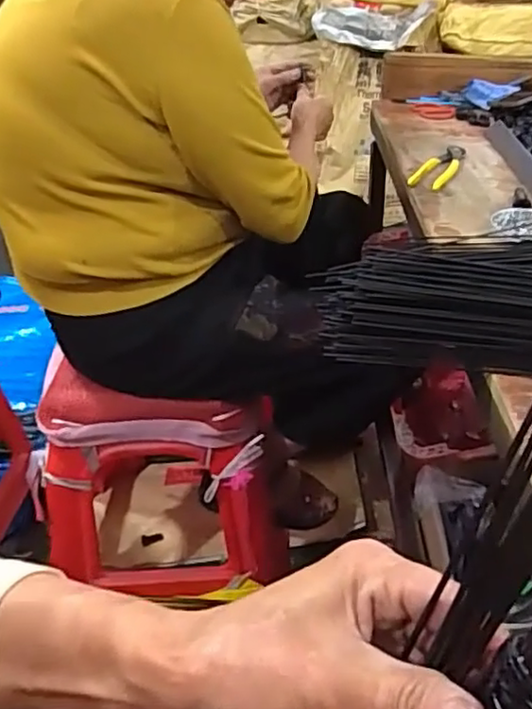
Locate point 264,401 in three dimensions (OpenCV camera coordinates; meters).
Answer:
(0.002, 0.062, 0.944)

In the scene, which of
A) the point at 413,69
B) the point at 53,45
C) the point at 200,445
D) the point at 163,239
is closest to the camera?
the point at 53,45

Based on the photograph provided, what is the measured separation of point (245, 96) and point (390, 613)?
2.031 feet

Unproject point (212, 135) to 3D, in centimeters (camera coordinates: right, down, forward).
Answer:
(-6.1, -25.7, 74.2)

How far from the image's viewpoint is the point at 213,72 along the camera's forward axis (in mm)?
706

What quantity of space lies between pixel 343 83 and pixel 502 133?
3.888 feet

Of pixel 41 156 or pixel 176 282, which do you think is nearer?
pixel 41 156

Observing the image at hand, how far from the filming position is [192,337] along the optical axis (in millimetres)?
846

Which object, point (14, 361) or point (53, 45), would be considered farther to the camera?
point (14, 361)

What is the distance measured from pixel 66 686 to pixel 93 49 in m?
0.608

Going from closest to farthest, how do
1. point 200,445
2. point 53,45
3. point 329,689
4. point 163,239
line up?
point 329,689 → point 53,45 → point 163,239 → point 200,445

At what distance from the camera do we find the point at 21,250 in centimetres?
80.5

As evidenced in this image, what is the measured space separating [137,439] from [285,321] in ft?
0.876

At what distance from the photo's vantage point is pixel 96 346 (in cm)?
85.3

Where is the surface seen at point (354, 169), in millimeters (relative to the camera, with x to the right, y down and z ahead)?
(295, -616, 2045)

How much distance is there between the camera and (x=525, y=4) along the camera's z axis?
1.828m

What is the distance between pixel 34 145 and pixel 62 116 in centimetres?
4.5

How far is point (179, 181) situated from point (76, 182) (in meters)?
0.113

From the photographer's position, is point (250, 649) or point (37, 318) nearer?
point (250, 649)

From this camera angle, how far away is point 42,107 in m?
0.717

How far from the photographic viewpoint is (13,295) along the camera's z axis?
1.902m

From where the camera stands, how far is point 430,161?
34.47 inches

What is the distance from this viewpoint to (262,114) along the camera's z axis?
2.465ft
